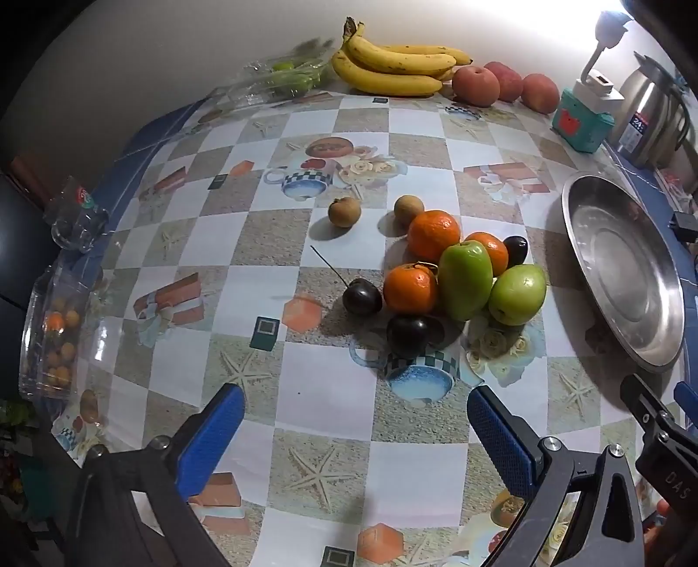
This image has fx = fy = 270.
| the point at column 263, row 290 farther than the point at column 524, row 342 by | 3.2 cm |
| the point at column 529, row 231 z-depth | 20.5 cm |
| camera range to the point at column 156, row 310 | 20.9 cm |
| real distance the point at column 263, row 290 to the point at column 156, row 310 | 12.0 cm |
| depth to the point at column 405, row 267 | 16.9 cm |
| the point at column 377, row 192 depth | 23.1 cm |
